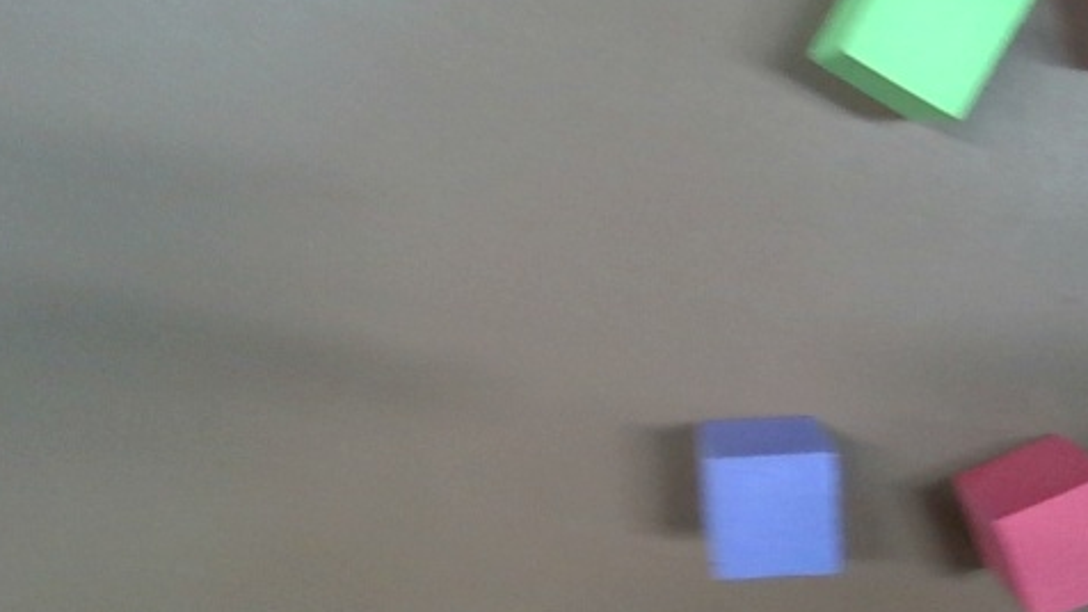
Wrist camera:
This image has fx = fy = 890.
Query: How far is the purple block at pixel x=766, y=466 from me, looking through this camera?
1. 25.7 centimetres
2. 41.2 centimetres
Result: 2.
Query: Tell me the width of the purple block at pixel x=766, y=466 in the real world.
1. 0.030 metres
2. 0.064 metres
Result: 2.
